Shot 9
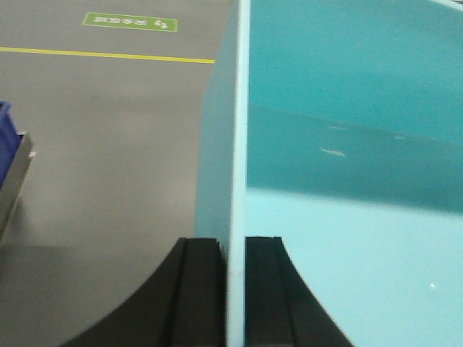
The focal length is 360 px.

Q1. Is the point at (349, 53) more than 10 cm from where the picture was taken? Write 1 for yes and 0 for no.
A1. 1

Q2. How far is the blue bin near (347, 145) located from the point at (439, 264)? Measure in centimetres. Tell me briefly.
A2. Best guess: 10.4 cm.

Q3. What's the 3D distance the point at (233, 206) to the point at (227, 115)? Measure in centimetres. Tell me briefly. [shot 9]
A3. Roughly 4.2 cm in a straight line.

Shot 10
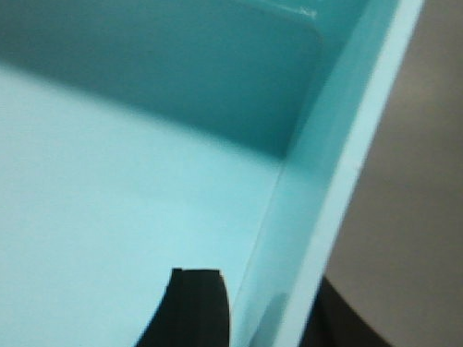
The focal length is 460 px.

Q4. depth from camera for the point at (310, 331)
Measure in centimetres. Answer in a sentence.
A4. It's 8.6 cm away.

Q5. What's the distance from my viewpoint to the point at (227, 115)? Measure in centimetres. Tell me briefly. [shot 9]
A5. Approximately 13.7 cm.

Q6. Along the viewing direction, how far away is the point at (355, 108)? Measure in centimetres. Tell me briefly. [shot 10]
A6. About 9.8 cm from the camera.

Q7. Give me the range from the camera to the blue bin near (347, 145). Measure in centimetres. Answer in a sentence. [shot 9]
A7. It's roughly 27.8 cm from the lens.

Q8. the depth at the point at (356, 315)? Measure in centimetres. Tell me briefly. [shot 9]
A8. 19.9 cm, roughly.

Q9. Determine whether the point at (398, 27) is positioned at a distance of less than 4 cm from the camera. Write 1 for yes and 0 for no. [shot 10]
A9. 0

